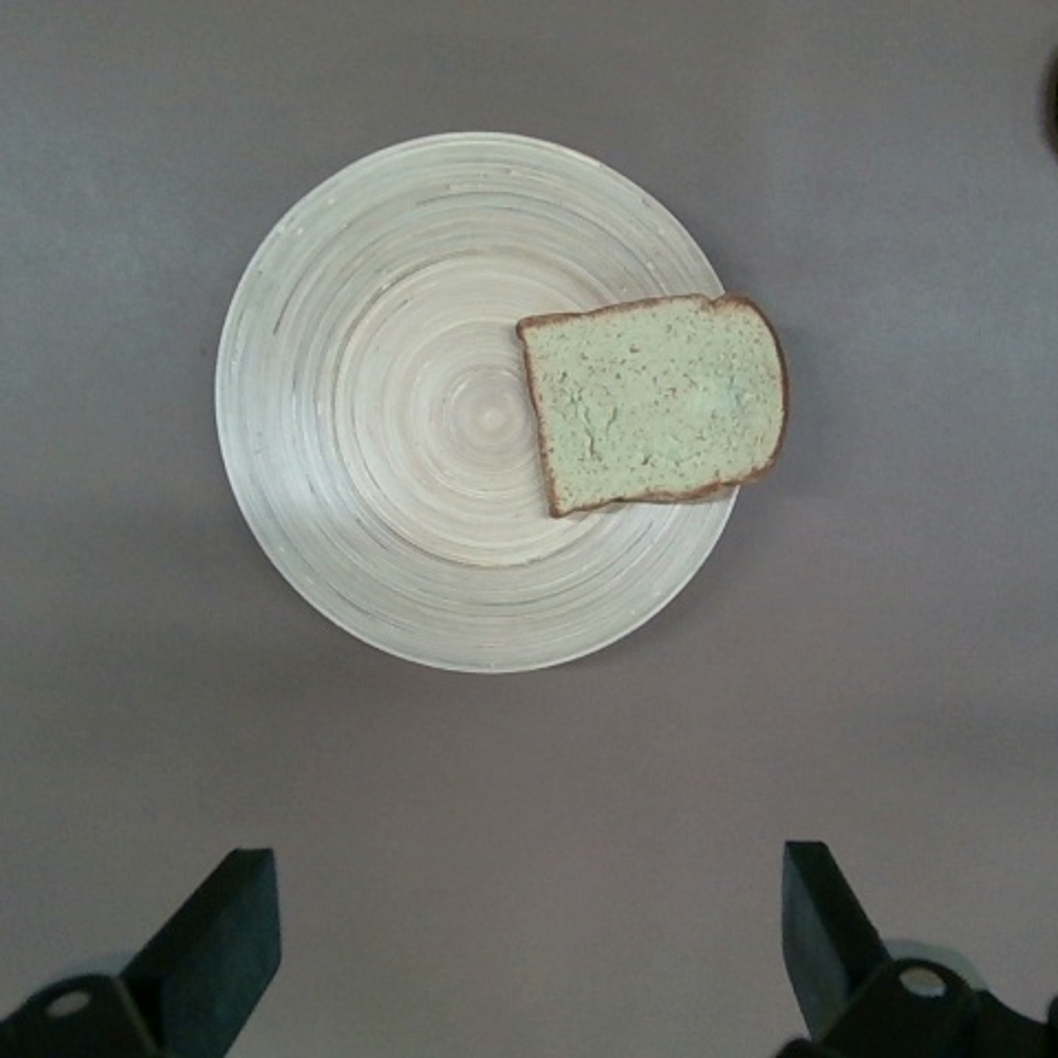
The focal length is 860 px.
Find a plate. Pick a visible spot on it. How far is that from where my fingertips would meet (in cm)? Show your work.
Where the fingertips would meet: at (535, 861), depth ≈ 16.4 cm
Plate: at (472, 397), depth ≈ 51.2 cm
Forward = object depth - fingertip depth = 51.2 - 16.4 = 34.8 cm
Right of the fingertips ≈ -5.9 cm
Down from the fingertips ≈ -14.7 cm
Total distance = √(forward² + right² + down²) = √(34.8² + (-5.9)² + (-14.7)²) = 38.2 cm
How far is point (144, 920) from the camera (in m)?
0.57
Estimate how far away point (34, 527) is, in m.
0.53
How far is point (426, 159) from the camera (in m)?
0.47
